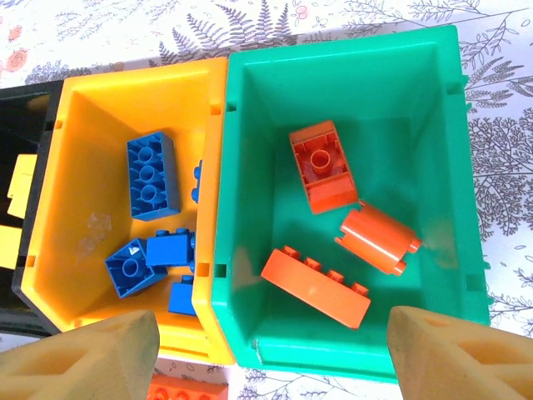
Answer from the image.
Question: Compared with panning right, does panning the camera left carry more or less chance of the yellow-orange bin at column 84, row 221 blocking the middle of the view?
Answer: More

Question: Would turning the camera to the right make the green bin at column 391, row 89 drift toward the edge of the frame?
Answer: No

